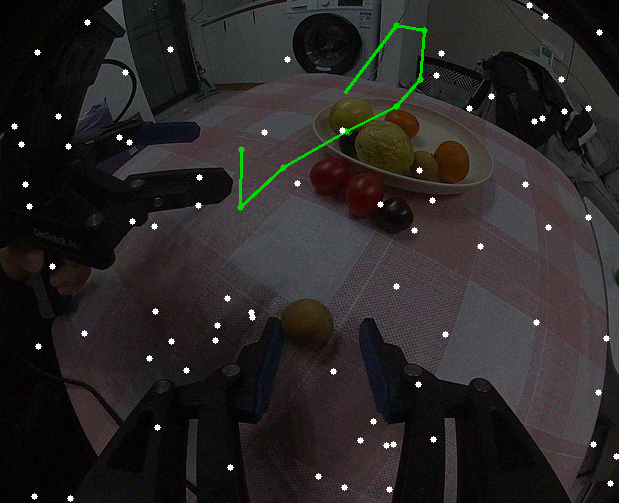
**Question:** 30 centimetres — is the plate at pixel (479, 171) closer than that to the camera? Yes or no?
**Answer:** yes

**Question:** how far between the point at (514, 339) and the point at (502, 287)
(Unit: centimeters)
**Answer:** 4.1 centimetres

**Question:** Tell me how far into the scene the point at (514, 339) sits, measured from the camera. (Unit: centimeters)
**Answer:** 11.6 centimetres

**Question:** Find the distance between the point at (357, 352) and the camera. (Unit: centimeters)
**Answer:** 12.2 centimetres

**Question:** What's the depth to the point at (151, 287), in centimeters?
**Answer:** 14.6 centimetres

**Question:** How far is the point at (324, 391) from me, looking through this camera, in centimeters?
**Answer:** 11.2 centimetres

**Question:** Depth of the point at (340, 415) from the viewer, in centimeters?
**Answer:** 10.4 centimetres

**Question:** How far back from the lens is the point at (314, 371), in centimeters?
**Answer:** 11.7 centimetres

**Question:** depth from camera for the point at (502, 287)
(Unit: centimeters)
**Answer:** 13.7 centimetres

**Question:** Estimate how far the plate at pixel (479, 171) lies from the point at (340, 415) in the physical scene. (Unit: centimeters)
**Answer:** 24.4 centimetres

